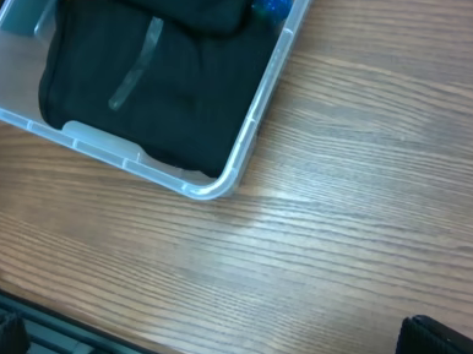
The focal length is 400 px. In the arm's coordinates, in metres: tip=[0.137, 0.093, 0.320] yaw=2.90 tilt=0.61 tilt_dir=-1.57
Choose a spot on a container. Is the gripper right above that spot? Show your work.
Container: at (6, 71)
Going straight down, the gripper lands at: (264, 274)
Offset right in the picture ≈ -0.251 m
Offset up in the picture ≈ 0.201 m
Picture right, in the arm's axes = (cos(yaw), sin(yaw)) = (cos(2.90), sin(2.90)) = (-0.971, 0.239)
Picture up, in the arm's axes = (-sin(yaw), cos(yaw)) = (-0.239, -0.971)
Move = offset right × picture right + offset up × picture up = -0.251 × (-0.971, 0.239) + 0.201 × (-0.239, -0.971) = (0.196, -0.255) m
Target = tip + move = (0.137, 0.093) + (0.196, -0.255) = (0.333, -0.162) m
Length of the move = √(0.196² + (-0.255)²) = 0.322 m
Lined up (within 0.02 m)? 0.322 ≥ 0.02, so no
